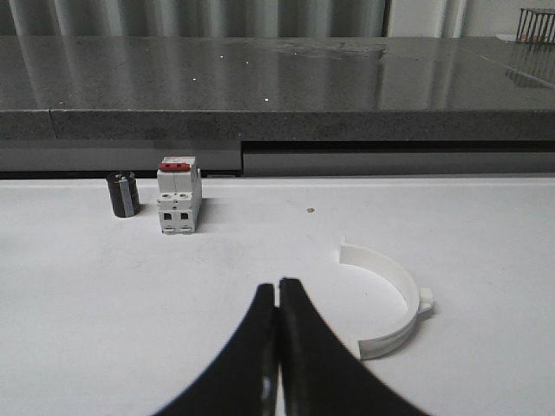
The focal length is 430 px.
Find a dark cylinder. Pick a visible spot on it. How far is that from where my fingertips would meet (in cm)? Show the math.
Where the fingertips would meet: pixel (285, 315), depth ≈ 11.7 cm
Dark cylinder: pixel (122, 184), depth ≈ 47.6 cm
Ahead = object depth - fingertip depth = 47.6 - 11.7 = 35.9 cm
Right of the fingertips ≈ -17.2 cm
Down from the fingertips ≈ -4.7 cm
Distance = sqrt(ahead^2 + right^2 + down^2) = sqrt(35.9^2 + (-17.2)^2 + (-4.7)^2) = 40.1 cm
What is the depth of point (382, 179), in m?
0.574
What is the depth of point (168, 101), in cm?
55.5
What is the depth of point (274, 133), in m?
0.536
